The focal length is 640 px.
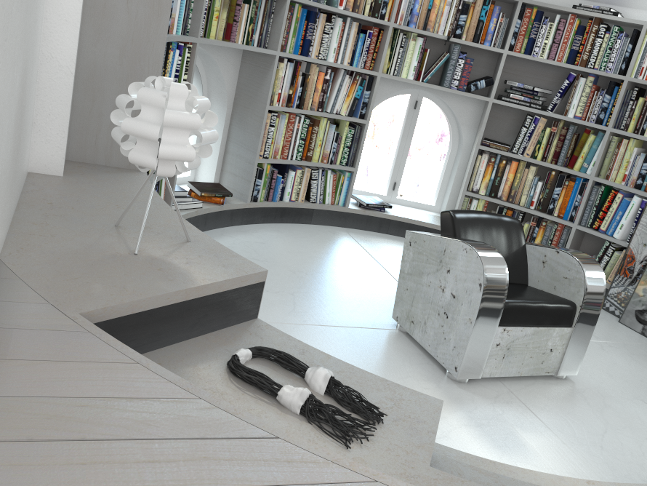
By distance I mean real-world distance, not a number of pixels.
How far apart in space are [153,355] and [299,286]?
2161 millimetres

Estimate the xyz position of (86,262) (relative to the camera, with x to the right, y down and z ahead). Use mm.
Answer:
(-673, 55, 1829)

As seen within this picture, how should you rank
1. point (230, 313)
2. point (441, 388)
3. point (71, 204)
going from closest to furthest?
point (230, 313) → point (71, 204) → point (441, 388)

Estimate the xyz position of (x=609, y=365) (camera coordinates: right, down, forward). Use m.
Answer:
(1.69, 0.72, 3.84)

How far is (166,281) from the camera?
1831 mm

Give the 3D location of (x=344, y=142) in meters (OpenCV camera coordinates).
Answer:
(0.17, -0.81, 5.14)

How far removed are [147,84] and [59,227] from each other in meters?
0.54

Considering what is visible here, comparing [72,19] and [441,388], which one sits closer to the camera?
[72,19]

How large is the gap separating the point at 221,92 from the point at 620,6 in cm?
314

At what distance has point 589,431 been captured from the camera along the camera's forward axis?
9.92 feet

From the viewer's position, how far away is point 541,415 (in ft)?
10.0

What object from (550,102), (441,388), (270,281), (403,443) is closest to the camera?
(403,443)

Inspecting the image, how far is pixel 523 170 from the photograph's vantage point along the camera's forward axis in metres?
5.19

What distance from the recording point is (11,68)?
150cm

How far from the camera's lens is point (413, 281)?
3.51 meters

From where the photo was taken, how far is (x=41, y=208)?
7.07 ft

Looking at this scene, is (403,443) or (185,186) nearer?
(403,443)

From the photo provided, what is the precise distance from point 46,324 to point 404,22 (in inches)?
162

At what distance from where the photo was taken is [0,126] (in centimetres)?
141

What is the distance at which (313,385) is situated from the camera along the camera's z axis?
5.87 ft

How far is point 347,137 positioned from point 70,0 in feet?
9.83

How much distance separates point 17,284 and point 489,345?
7.31 ft

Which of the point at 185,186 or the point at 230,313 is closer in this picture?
the point at 230,313
